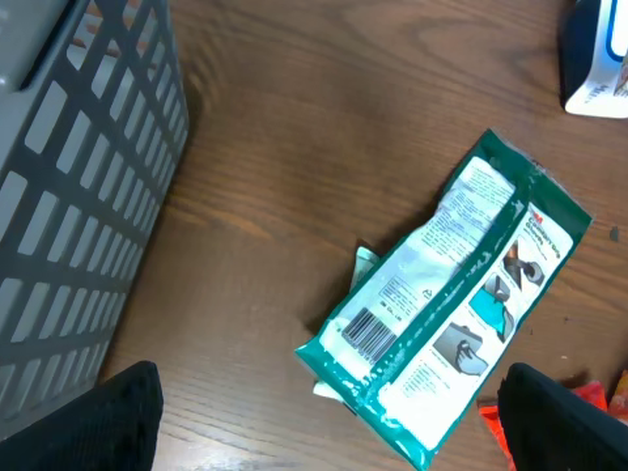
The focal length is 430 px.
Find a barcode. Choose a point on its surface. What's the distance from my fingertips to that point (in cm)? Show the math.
Where the fingertips would meet: pixel (323, 386), depth ~ 9.5 cm
Barcode: pixel (366, 332), depth ~ 34.5 cm
Ahead = object depth - fingertip depth = 34.5 - 9.5 = 25.0 cm
Right of the fingertips ~ 3.3 cm
Down from the fingertips ~ 4.5 cm
Distance = sqrt(ahead**2 + right**2 + down**2) = sqrt(25.0**2 + 3.3**2 + 4.5**2) = 25.6 cm
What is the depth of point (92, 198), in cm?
20.8
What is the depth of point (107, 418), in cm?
7.7
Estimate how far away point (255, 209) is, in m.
0.397
